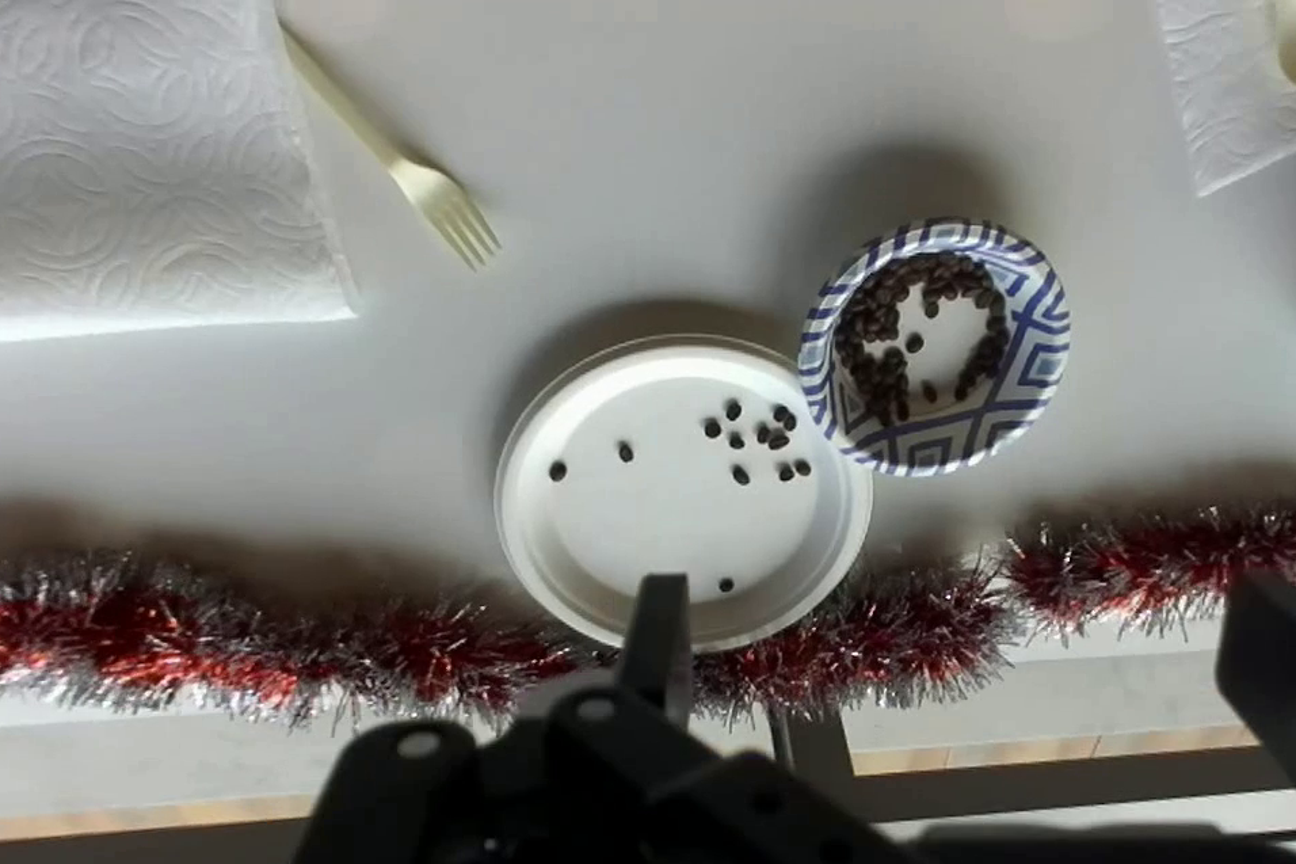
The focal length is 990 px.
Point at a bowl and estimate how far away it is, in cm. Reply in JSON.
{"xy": [1035, 334], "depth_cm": 55.5}
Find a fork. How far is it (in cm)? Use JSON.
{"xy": [424, 183], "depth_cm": 49.1}
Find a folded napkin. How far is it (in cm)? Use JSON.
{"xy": [103, 163], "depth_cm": 47.0}
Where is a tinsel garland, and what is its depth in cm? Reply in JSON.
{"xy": [1158, 563], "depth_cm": 64.9}
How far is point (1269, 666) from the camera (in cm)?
14.6
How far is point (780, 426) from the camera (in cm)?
58.7
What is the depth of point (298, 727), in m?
0.63
